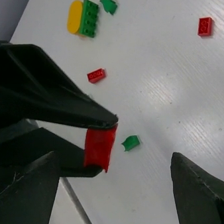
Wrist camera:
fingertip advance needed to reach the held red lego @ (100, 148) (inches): 0.3
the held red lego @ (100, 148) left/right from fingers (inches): 0.3 to the left
